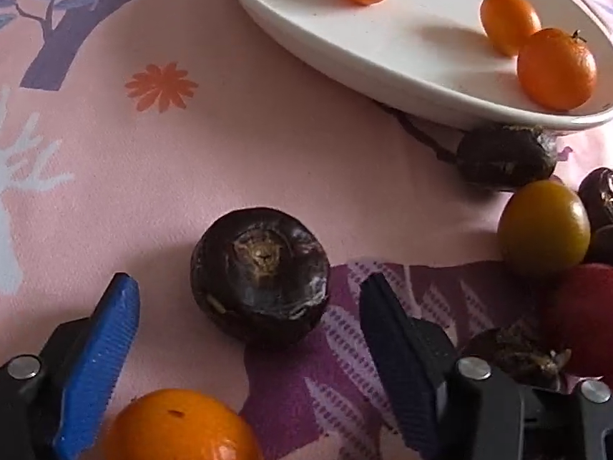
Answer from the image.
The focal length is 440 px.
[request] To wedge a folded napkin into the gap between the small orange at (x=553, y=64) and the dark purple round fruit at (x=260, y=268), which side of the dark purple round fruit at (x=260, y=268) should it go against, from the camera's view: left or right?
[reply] Right.
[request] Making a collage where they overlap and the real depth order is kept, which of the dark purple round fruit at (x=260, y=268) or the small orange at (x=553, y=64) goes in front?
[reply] The dark purple round fruit.
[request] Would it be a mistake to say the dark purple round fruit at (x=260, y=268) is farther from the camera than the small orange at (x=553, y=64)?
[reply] Yes.
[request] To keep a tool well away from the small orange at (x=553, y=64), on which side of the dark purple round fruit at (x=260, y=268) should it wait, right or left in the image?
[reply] Left.
